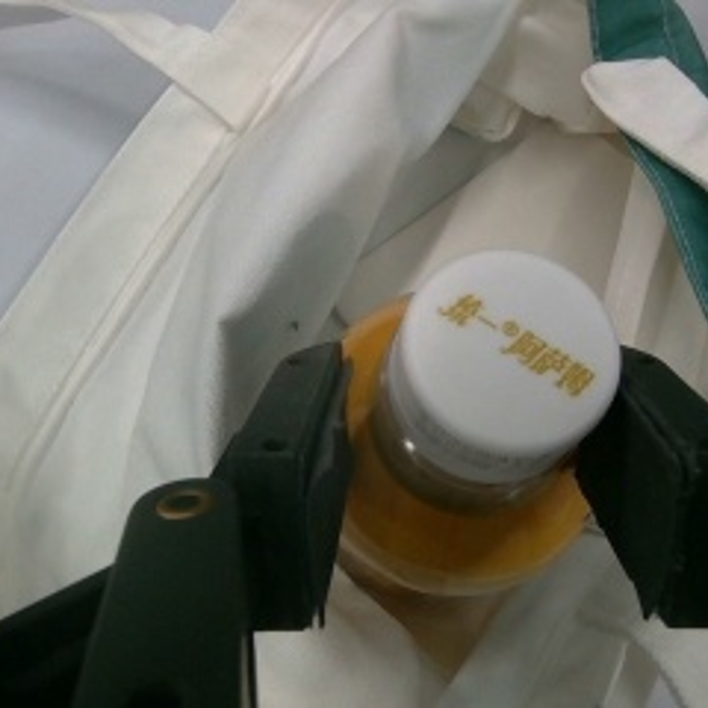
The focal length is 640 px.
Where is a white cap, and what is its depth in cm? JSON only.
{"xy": [505, 352], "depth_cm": 6.8}
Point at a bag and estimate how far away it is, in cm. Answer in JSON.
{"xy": [376, 137], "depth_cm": 18.9}
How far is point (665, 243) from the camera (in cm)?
19.3
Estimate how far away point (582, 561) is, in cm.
17.7
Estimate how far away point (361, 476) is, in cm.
9.3
